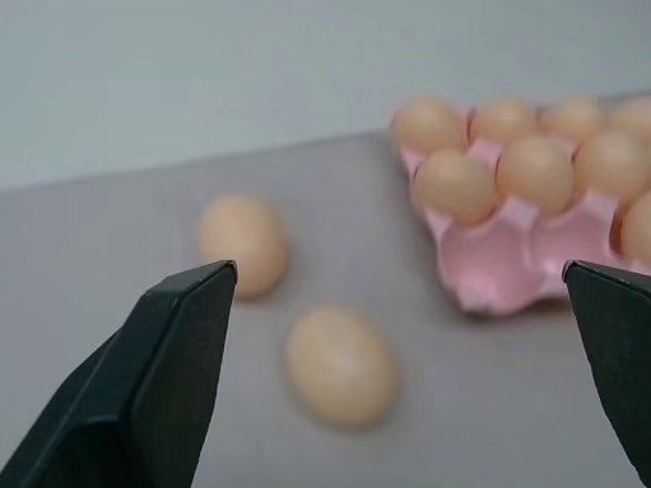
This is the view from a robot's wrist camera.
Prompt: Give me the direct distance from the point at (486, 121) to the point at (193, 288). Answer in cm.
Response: 23.6

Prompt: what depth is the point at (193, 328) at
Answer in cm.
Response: 7.8

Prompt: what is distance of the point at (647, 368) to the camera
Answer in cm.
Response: 7.4

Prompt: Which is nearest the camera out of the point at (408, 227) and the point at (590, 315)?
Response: point at (590, 315)

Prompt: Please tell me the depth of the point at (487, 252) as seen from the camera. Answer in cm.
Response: 24.2

